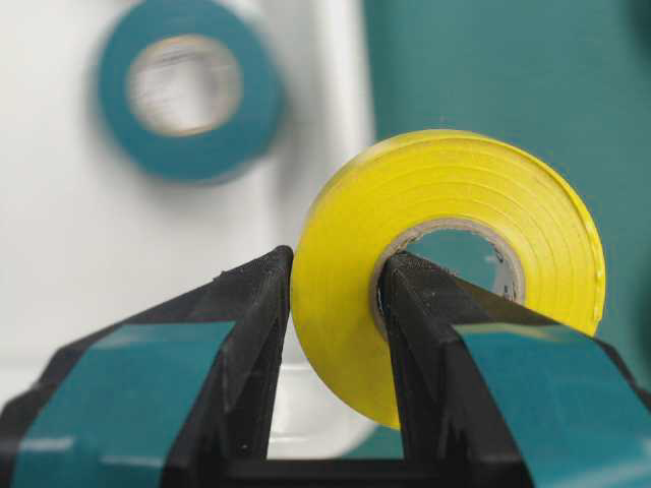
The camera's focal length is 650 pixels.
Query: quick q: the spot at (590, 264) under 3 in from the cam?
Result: no
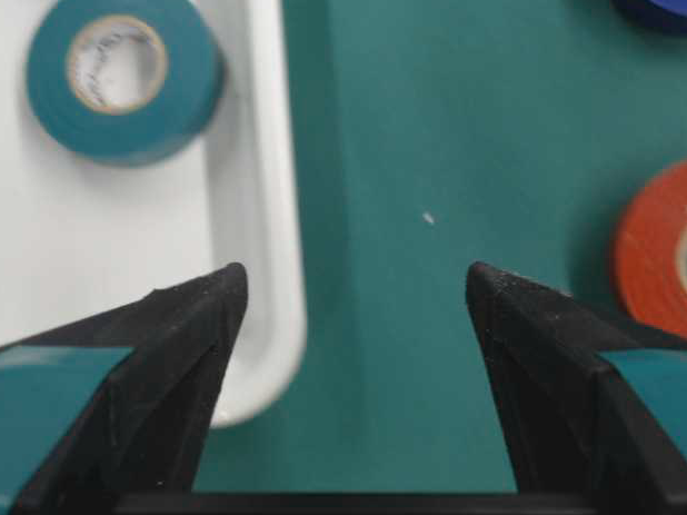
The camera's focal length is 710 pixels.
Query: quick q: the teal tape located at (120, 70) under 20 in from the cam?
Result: yes
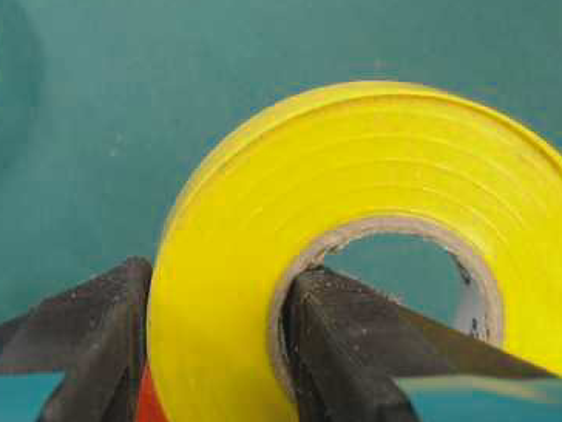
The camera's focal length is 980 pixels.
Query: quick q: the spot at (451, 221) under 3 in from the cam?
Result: no
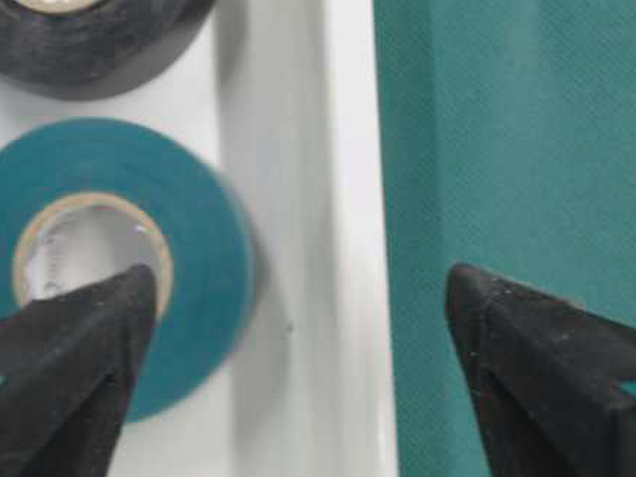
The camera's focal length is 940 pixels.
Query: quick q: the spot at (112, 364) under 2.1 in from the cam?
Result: no
